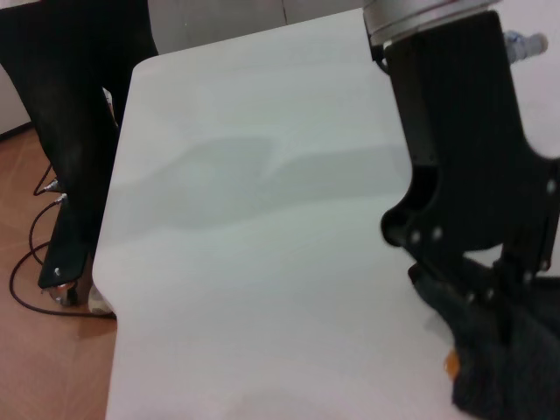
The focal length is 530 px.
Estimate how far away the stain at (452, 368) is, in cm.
27.4
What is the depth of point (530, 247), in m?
0.250
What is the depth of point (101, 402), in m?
1.174
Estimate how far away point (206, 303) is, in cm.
33.9
